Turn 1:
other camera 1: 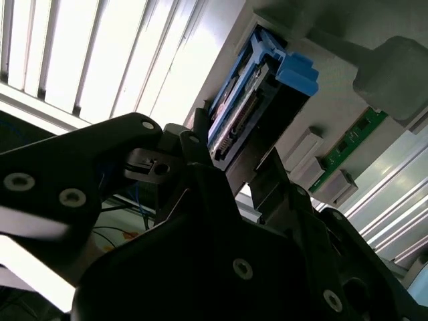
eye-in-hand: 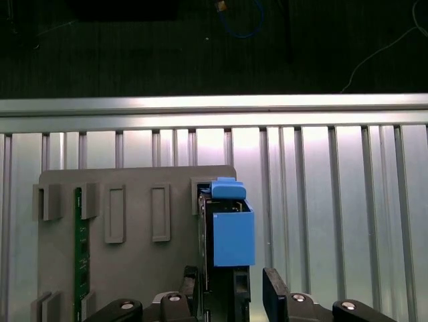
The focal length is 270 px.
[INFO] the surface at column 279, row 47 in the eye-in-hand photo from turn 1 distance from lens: 1151 mm.
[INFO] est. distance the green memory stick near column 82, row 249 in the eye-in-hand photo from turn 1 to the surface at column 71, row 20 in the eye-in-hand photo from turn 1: 1227 mm.
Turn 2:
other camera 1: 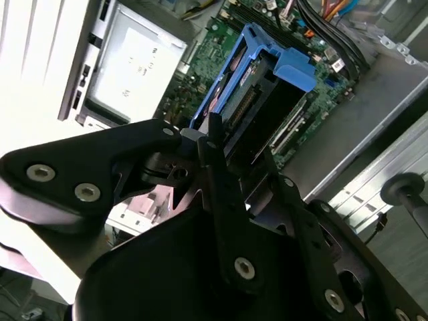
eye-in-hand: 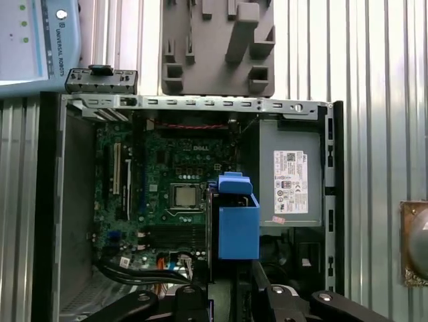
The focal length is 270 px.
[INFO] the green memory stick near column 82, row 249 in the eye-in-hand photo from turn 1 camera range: 254 mm.
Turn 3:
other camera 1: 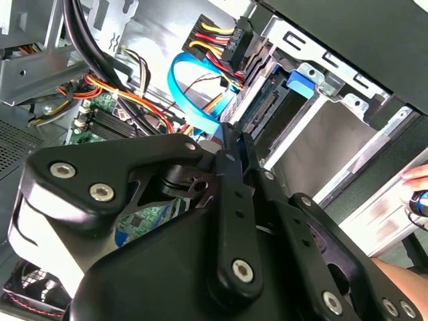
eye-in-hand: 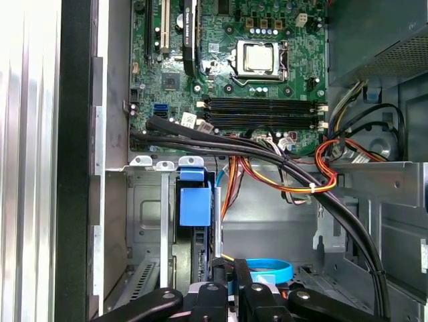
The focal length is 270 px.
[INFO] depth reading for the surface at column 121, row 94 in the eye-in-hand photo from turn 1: 1124 mm.
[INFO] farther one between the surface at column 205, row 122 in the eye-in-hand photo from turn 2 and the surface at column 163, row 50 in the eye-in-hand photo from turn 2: The surface at column 163, row 50 in the eye-in-hand photo from turn 2.
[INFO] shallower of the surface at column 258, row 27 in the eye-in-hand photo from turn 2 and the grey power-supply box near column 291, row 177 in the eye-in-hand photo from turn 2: The grey power-supply box near column 291, row 177 in the eye-in-hand photo from turn 2.
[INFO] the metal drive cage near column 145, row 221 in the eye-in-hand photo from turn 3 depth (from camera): 332 mm.
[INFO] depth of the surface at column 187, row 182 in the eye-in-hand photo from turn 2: 457 mm.
